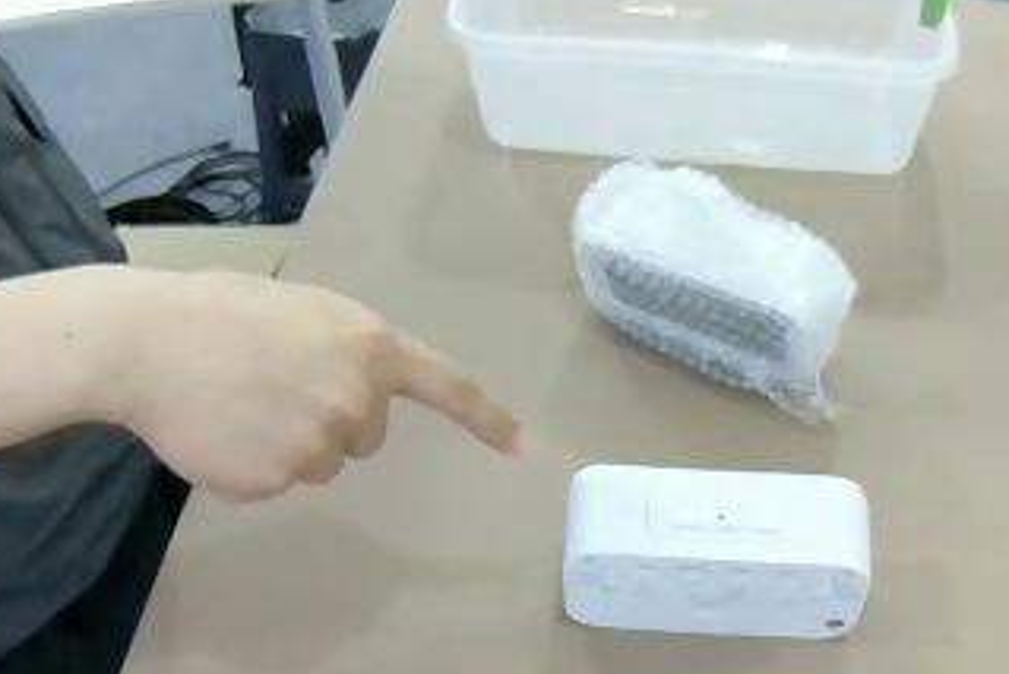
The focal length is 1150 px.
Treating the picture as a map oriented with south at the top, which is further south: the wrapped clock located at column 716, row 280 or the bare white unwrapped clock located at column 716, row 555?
the wrapped clock
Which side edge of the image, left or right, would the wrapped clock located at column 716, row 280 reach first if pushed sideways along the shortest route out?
right
